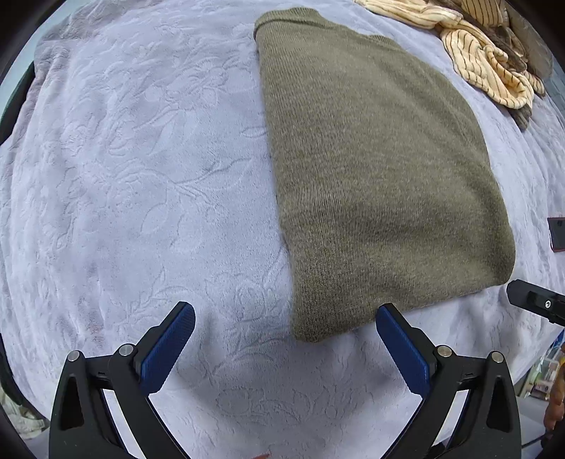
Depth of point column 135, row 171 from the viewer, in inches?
5.5 inches, roughly.

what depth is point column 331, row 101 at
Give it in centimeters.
Looks like 11.2 centimeters.

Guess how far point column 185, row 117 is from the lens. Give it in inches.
Estimated at 5.8 inches.

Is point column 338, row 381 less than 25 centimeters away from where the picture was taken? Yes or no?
Yes.

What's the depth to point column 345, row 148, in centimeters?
It's 10.9 centimeters away.

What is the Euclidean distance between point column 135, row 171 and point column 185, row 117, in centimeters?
The distance is about 6.1 centimeters.

